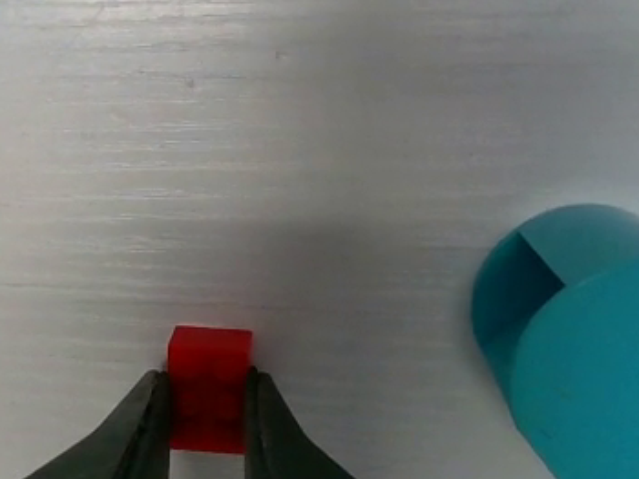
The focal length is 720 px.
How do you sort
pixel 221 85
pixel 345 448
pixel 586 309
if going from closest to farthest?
pixel 586 309, pixel 221 85, pixel 345 448

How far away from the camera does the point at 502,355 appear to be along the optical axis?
0.123 meters

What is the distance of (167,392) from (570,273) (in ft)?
0.238

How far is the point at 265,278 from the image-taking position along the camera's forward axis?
14.1 centimetres

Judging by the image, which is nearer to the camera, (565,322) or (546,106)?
(565,322)

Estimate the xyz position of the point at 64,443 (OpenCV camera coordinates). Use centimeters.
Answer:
(-5.7, 4.5, 15.2)

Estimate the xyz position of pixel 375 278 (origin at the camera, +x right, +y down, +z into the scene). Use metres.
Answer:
(0.011, 0.008, 0.141)

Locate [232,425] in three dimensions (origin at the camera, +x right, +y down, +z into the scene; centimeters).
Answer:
(-1.8, 3.8, 14.2)

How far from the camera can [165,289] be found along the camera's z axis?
0.463 feet

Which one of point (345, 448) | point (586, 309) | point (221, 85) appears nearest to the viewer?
point (586, 309)

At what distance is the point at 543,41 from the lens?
129 millimetres

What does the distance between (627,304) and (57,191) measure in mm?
101

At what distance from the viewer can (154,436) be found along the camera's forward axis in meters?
0.101

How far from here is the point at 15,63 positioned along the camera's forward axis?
0.128 metres

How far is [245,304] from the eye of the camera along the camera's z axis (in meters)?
0.142

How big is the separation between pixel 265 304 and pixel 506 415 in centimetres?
5.5

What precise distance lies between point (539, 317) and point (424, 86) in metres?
0.046

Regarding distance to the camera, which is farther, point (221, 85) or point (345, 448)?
point (345, 448)

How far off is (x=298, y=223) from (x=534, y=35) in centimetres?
5.1

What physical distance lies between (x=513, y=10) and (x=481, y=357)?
0.212ft

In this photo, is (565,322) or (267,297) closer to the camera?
(565,322)

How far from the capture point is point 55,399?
0.487ft

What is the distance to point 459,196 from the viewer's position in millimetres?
136
